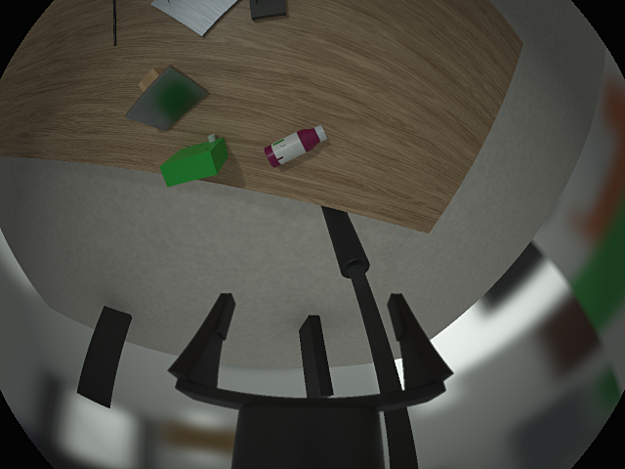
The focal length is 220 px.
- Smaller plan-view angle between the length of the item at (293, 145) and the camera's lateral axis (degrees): 24 deg
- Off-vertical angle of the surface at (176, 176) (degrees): 90 deg
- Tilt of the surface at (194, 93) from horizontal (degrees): 53 deg
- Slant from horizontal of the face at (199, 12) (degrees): 0 deg
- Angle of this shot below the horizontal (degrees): 50 deg
